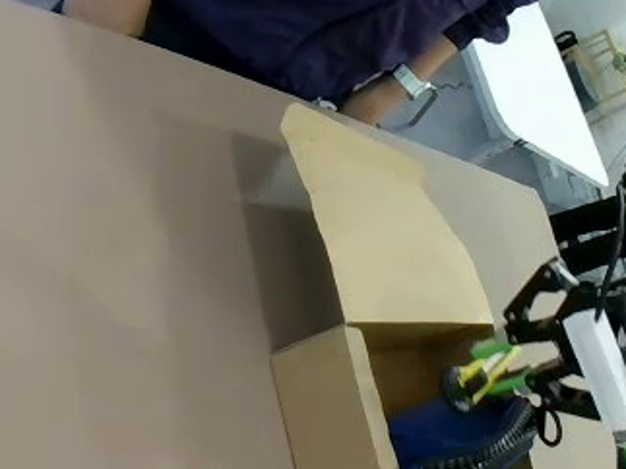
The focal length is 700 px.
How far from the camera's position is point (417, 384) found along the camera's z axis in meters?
0.702

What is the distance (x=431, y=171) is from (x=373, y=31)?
0.774 feet

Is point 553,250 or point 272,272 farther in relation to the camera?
point 553,250

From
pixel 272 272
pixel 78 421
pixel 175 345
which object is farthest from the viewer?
pixel 272 272

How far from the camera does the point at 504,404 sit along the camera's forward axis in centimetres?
53.2

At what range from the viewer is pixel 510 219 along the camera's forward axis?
1.033m

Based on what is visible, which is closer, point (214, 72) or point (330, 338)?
point (330, 338)

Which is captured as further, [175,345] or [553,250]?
[553,250]

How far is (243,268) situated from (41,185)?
0.616 feet

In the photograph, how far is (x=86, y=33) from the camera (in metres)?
0.549

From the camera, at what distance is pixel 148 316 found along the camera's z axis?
1.626 ft

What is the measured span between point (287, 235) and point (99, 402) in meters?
0.261

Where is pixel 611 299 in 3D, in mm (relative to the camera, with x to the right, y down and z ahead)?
(180, 39, 398)

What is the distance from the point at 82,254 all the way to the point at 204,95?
219mm

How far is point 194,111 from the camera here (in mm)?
616

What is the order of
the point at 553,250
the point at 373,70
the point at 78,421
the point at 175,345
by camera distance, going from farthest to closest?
the point at 553,250
the point at 373,70
the point at 175,345
the point at 78,421

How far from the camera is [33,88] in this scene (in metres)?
0.491

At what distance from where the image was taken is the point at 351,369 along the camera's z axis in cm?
51.0

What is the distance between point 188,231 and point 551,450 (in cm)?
58.6

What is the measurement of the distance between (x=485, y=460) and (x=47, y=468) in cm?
31.4

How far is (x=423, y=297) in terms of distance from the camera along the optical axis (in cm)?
61.2

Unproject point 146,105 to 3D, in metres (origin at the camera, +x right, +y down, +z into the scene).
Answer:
(-0.141, -0.107, 0.573)

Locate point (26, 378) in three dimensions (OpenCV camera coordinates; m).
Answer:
(-0.179, 0.086, 0.406)
